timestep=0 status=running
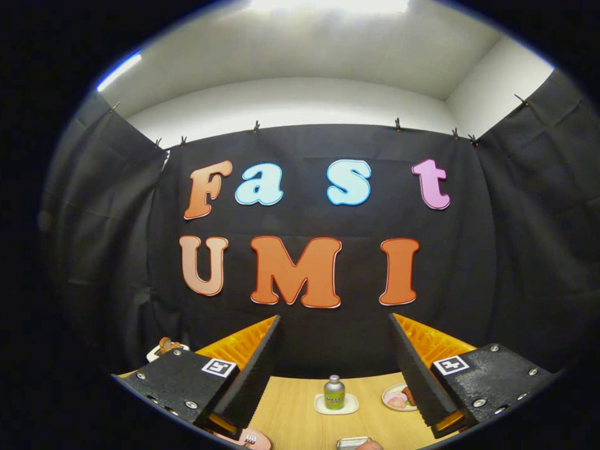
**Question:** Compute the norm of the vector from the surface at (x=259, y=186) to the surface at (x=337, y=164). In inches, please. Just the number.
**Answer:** 14.2

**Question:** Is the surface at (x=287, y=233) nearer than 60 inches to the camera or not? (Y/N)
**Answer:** Y

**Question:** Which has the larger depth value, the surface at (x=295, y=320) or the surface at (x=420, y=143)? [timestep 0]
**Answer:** surface at (x=420, y=143)

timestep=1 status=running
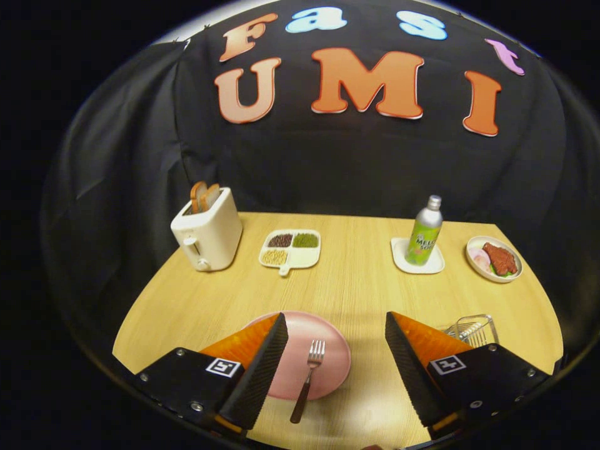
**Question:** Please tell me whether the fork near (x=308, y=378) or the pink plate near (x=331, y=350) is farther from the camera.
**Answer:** pink plate

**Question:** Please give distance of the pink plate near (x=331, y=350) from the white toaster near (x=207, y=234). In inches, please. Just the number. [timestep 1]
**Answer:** 14.8

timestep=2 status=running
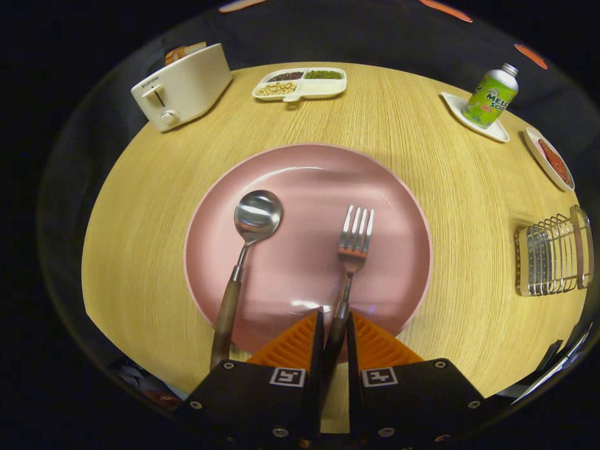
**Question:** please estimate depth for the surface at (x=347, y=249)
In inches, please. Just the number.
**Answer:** 6.7

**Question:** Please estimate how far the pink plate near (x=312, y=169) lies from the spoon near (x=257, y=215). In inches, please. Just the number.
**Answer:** 3.1

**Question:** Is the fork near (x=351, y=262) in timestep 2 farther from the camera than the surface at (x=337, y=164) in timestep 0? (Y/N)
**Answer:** N

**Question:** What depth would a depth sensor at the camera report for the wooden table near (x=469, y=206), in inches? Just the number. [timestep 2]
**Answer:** 7.1

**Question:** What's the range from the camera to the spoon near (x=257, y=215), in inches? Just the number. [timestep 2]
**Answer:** 7.4

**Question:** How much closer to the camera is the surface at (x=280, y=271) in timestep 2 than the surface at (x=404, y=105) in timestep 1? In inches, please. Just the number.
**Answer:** 11.5

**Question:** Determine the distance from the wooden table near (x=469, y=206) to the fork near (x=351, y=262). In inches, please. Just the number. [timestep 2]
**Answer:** 6.5

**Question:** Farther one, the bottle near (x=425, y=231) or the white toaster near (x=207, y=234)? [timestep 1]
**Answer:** white toaster

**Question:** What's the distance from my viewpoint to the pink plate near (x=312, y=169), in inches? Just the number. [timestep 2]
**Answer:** 8.1

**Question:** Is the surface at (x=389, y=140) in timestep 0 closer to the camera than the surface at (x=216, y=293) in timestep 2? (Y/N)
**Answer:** N

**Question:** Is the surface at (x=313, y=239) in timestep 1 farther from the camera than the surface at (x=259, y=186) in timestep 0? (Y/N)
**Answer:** N

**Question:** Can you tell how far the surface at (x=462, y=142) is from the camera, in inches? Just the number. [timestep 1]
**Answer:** 18.3

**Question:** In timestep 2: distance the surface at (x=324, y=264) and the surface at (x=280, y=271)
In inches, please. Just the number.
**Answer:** 1.5

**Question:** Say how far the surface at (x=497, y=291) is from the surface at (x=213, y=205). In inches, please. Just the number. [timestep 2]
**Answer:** 12.7

